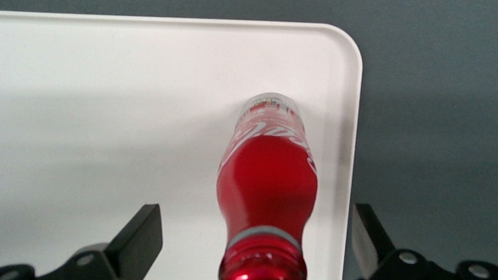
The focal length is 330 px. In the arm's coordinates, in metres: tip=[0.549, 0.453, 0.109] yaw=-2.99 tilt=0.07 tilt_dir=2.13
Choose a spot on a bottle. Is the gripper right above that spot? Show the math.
Bottle: at (267, 178)
Going straight down, the gripper lands at: (259, 131)
Gap right in the image ≈ 0.007 m
Gap up in the image ≈ 0.020 m, after correcting for the viewing angle (in raw pixels, the point is below the landing spot)
Image right, in the arm's axes = (cos(yaw), sin(yaw)) = (cos(-2.99), sin(-2.99)) = (-0.989, -0.151)
Image up, in the arm's axes = (-sin(yaw), cos(yaw)) = (0.151, -0.989)
Move = gap right × image right + gap up × image up = 0.007 × (-0.989, -0.151) + 0.020 × (0.151, -0.989) = (-0.004, -0.021) m
Goal = tip + move = (0.549, 0.453) + (-0.004, -0.021) = (0.545, 0.432) m
Distance to move = √((-0.004)² + (-0.021)²) = 0.021 m
Lined up (within 0.02 m)? 0.021 ≥ 0.02, so no
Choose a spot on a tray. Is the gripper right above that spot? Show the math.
Tray: at (121, 107)
Going straight down, the gripper lands at: (259, 131)
Gap right in the image ≈ -0.115 m
Gap up in the image ≈ 0.026 m
Image right, in the arm's axes = (cos(yaw), sin(yaw)) = (cos(-2.99), sin(-2.99)) = (-0.989, -0.151)
Image up, in the arm's axes = (-sin(yaw), cos(yaw)) = (0.151, -0.989)
Move = gap right × image right + gap up × image up = -0.115 × (-0.989, -0.151) + 0.026 × (0.151, -0.989) = (0.118, -0.008) m
Goal = tip + move = (0.549, 0.453) + (0.118, -0.008) = (0.667, 0.445) m
Distance to move = √(0.118² + (-0.008)²) = 0.118 m
Lined up (within 0.02 m)? 0.118 ≥ 0.02, so no
